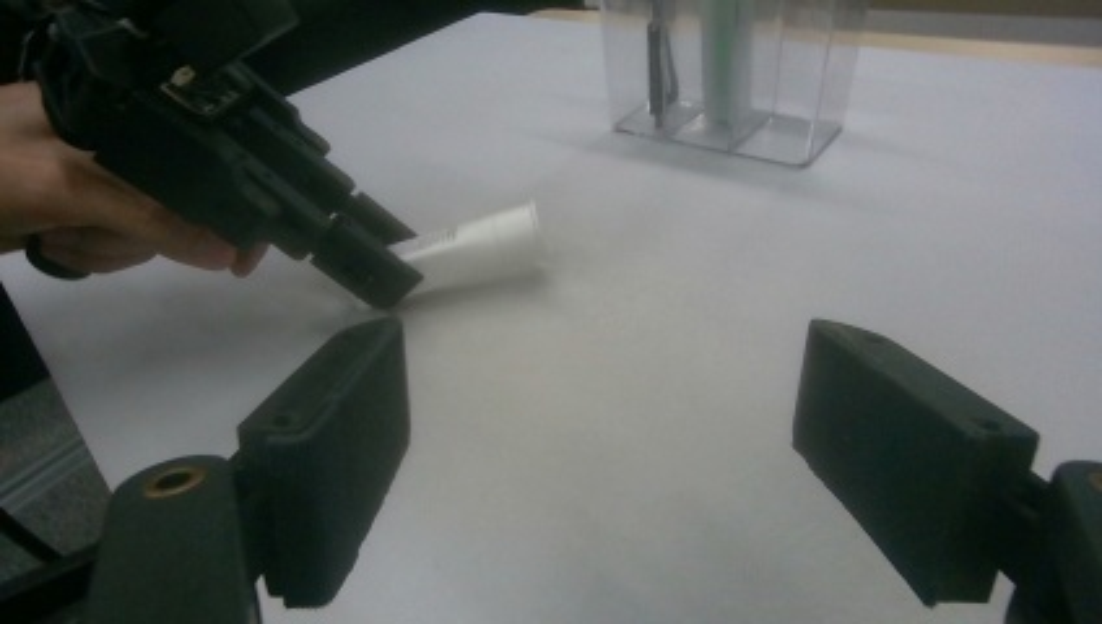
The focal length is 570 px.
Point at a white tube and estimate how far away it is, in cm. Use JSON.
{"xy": [482, 243], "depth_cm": 24.0}
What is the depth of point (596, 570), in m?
0.158
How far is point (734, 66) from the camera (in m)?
0.287
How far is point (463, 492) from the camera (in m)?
0.183
